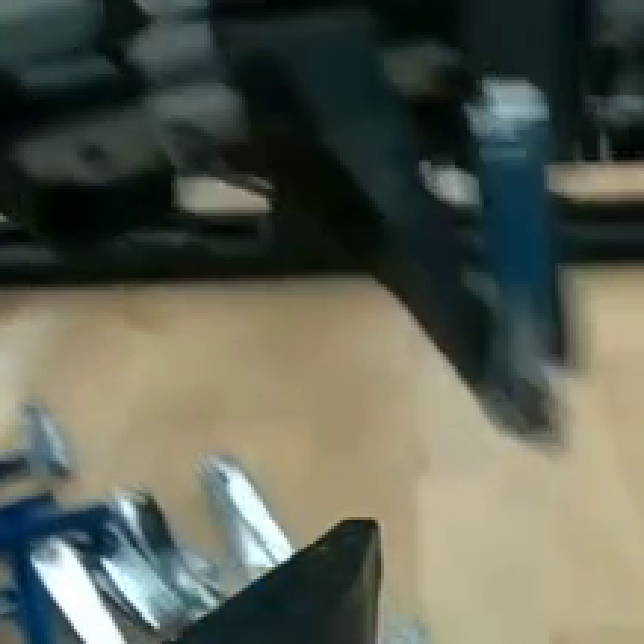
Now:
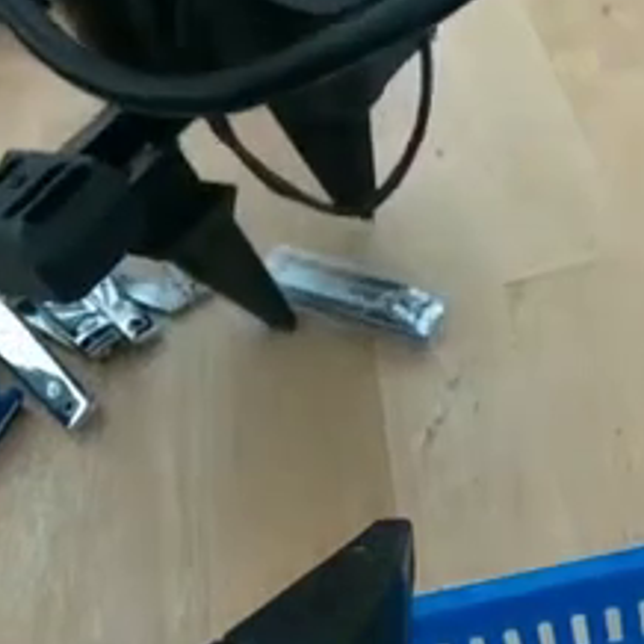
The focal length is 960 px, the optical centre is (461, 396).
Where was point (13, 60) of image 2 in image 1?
[122, 325]
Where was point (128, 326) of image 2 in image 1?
[192, 607]
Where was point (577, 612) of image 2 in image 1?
out of view
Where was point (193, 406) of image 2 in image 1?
out of view
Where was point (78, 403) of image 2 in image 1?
out of view
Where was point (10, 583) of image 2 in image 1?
out of view
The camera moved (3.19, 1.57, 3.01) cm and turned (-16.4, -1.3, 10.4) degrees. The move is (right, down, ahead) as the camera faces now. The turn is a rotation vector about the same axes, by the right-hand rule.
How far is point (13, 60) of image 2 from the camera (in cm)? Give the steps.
Match in image 1: (122, 325)
Lens distortion: small
Corrected for the turn = (122, 325) rotated by (16.4, 1.3, -10.4) degrees = (95, 104)
Parallax in x = 95 - 13 = 82 px
Pixels from centre = 95 - 461 = -366 px
Depth = (focal length * move right - pixels from centre * move ahead) / parallax = (960 * 3.19 - (-366) * 3.01) / 82 = (3062.4 - (-1101.66)) / 82 = 4164.06 / 82 = 50.8 cm
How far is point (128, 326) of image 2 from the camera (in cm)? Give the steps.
Match in image 1: (192, 607)
Lens distortion: small
Corrected for the turn = (192, 607) rotated by (16.4, 1.3, -10.4) degrees = (239, 371)
Parallax in x = 239 - 128 = 111 px
Pixels from centre = 239 - 461 = -222 px
Depth = (focal length * move right - pixels from centre * move ahead) / parallax = (960 * 3.19 - (-222) * 3.01) / 111 = (3062.4 - (-668.22)) / 111 = 3730.62 / 111 = 33.6 cm
